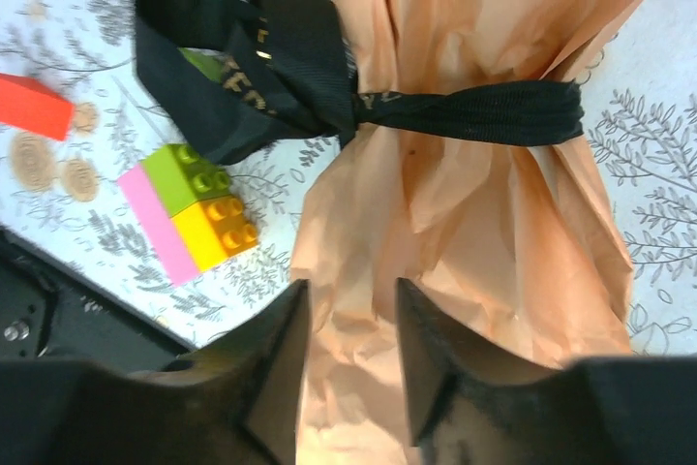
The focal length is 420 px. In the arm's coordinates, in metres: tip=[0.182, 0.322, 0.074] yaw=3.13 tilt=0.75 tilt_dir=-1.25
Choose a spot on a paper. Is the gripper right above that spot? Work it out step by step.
Paper: pixel (479, 218)
Spot straight below the gripper: (355, 285)
Error right in the picture ≈ 0.043 m
Error up in the picture ≈ 0.024 m
Picture right, in the arm's axes = (cos(yaw), sin(yaw)) = (cos(3.13), sin(3.13)) = (-1.000, 0.012)
Picture up, in the arm's axes = (-sin(yaw), cos(yaw)) = (-0.012, -1.000)
Move = error right · picture right + error up · picture up = 0.043 · (-1.000, 0.012) + 0.024 · (-0.012, -1.000) = (-0.043, -0.023) m
Goal = tip + move = (0.182, 0.322) + (-0.043, -0.023) = (0.139, 0.299) m
Length of the move = √((-0.043)² + (-0.023)²) = 0.049 m
Lined up (within 0.02 m)? 0.049 ≥ 0.02, so no
